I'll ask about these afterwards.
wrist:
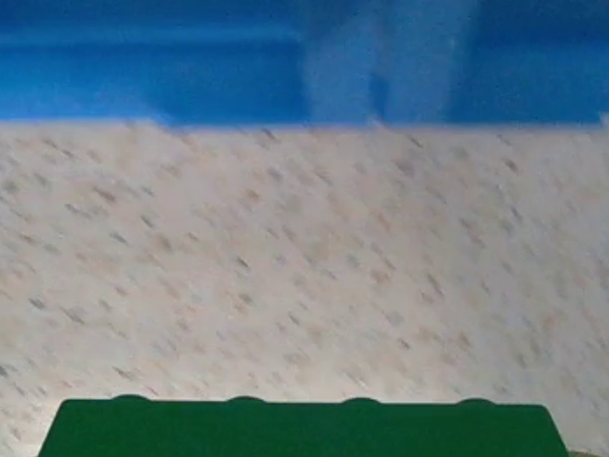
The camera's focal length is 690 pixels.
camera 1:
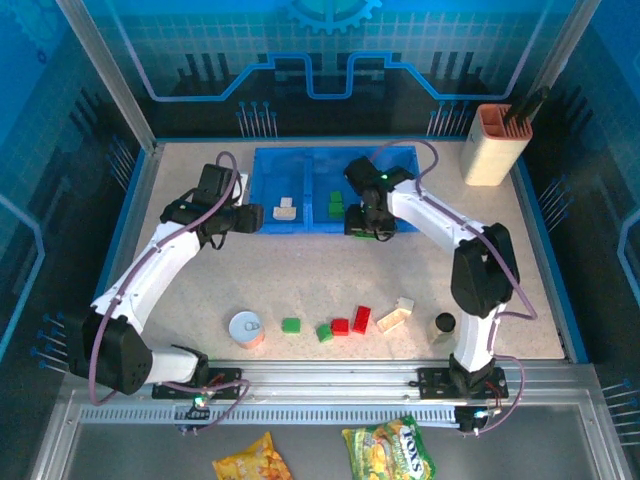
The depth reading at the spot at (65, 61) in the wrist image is 13 centimeters.
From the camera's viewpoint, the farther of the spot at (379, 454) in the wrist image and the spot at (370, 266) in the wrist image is the spot at (370, 266) in the wrist image.
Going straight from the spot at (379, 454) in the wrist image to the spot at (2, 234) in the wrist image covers 15 centimeters.
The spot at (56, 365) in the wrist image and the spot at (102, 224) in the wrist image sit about 5 centimeters from each other.
